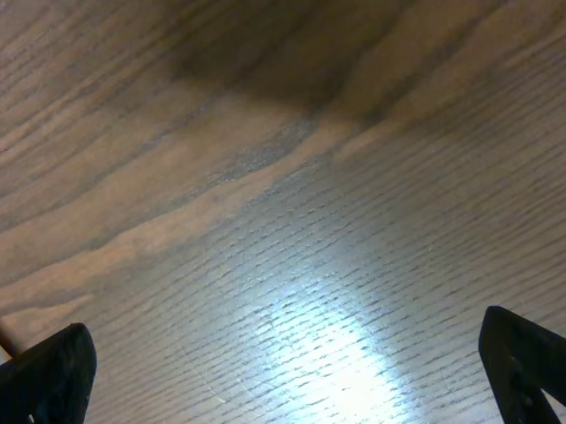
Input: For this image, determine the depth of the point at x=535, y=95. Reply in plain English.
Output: The distance from the camera to the point at x=535, y=95 is 0.16 metres.
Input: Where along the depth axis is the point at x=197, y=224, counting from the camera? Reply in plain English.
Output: The range from the camera to the point at x=197, y=224 is 0.18 metres.
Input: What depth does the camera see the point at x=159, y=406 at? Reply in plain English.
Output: The distance between the lens and the point at x=159, y=406 is 0.20 metres.
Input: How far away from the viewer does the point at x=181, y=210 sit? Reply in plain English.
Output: The distance between the lens and the point at x=181, y=210 is 0.18 metres.
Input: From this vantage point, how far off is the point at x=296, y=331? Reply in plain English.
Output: The distance from the camera to the point at x=296, y=331 is 0.19 metres.
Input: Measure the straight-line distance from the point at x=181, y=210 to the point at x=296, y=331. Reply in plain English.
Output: Straight-line distance, the point at x=181, y=210 to the point at x=296, y=331: 0.08 metres.
